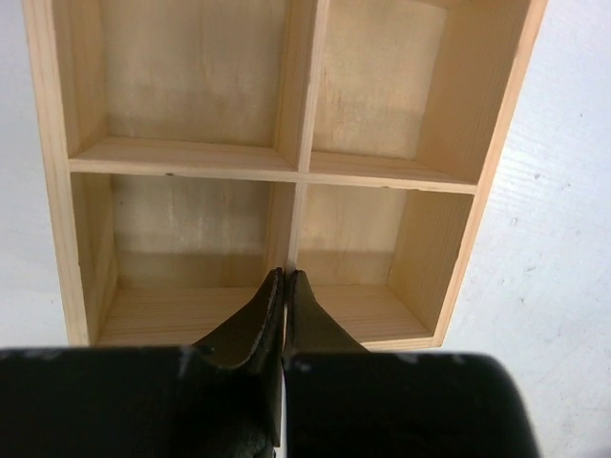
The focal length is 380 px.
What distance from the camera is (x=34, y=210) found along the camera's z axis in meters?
0.164

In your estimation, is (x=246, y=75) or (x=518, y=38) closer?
(x=518, y=38)

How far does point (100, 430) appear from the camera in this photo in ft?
0.095

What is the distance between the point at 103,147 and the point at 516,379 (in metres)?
0.322

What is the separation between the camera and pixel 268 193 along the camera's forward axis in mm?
175

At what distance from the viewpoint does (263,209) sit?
0.582ft

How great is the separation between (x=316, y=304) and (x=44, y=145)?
0.294 ft

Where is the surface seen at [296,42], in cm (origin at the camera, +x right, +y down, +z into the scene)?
(-0.3, -6.9, 13.5)

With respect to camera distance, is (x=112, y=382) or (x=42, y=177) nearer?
(x=112, y=382)

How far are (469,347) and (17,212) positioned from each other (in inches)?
10.97

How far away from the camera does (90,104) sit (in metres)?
0.127

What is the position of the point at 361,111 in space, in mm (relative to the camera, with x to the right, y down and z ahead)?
(26, -56, 171)

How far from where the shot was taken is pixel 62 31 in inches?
4.08

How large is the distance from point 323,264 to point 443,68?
10.9 cm

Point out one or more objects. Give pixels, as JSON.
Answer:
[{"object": "wooden tray", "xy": [487, 182]}]

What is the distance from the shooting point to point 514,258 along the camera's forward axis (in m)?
0.242

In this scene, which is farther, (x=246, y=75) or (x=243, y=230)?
(x=243, y=230)

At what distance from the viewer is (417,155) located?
0.602 ft
